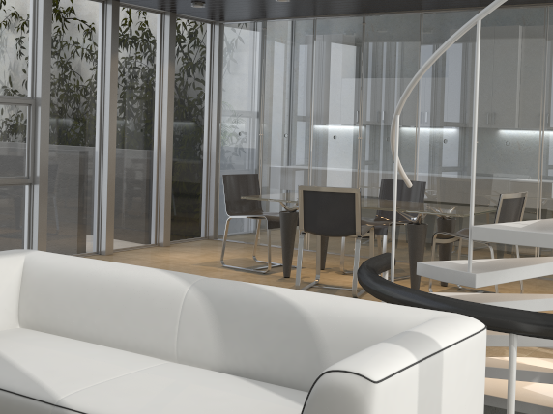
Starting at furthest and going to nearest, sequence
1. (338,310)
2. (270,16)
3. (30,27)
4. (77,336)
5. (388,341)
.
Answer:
(270,16)
(30,27)
(77,336)
(338,310)
(388,341)

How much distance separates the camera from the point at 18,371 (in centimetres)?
348

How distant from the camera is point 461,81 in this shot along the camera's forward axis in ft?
28.6

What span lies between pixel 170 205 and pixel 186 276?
6162mm

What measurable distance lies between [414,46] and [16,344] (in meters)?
6.24

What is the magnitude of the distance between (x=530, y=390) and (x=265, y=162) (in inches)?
230

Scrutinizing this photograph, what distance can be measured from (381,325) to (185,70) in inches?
291

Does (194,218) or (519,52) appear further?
(194,218)

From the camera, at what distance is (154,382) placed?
336 centimetres

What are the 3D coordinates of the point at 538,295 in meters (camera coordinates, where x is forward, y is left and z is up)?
(4.24, -1.29, -0.44)

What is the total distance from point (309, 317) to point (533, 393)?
189 cm

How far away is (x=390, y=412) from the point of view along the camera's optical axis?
8.20 ft

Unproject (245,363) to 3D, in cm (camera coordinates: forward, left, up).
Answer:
(351, 13, -63)

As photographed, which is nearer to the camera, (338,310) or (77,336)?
(338,310)

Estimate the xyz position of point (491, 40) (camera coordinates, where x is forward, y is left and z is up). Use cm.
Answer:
(852, -217, 168)

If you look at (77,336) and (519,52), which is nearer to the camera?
(77,336)

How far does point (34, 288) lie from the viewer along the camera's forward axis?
4.23 metres

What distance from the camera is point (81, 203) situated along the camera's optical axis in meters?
8.97

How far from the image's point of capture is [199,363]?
3.65 m

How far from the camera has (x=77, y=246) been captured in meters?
8.98

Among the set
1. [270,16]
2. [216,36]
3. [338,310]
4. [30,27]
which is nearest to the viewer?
[338,310]

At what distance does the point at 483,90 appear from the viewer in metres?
8.60

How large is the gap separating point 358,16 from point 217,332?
6428 millimetres
